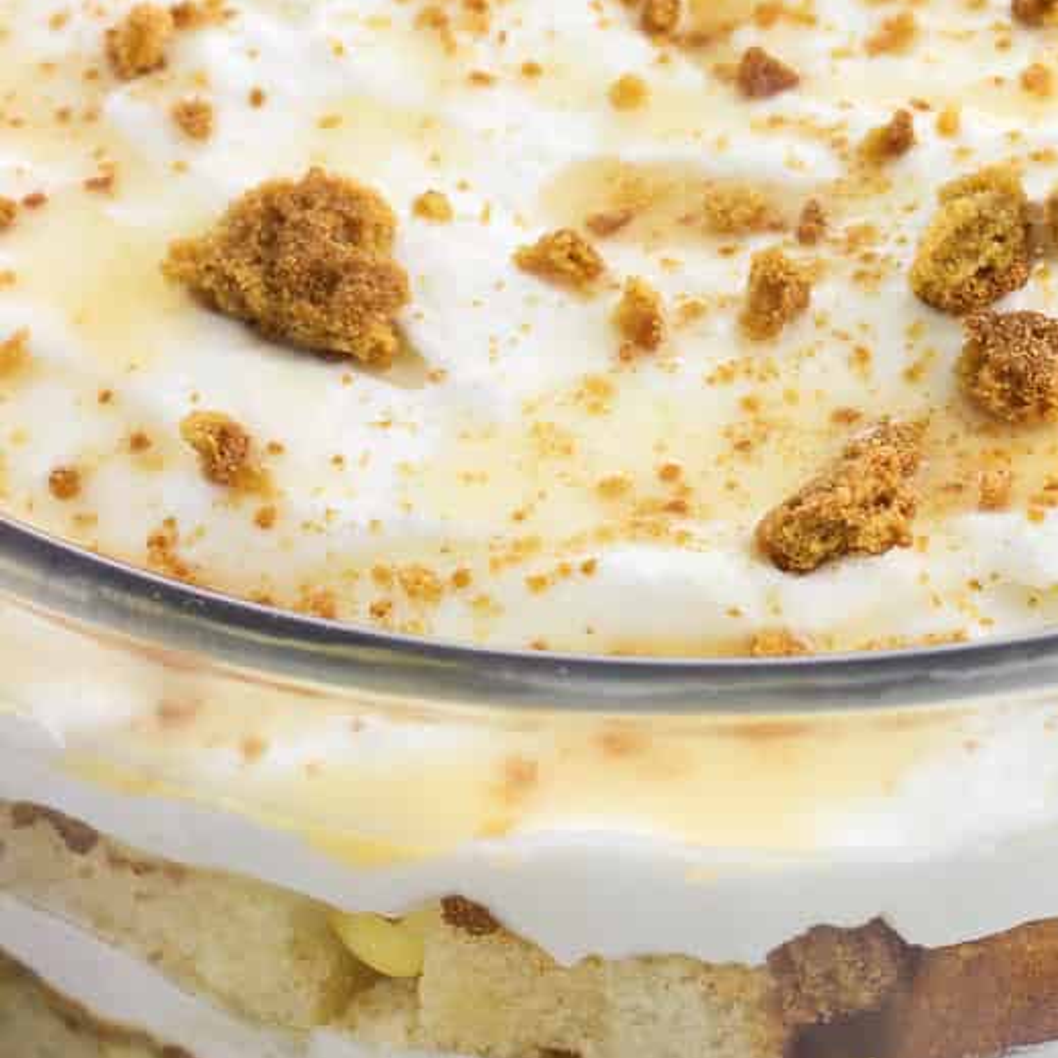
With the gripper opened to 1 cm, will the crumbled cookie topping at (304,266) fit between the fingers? No.
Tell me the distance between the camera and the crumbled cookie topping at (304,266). Estimated at 57.9 cm.
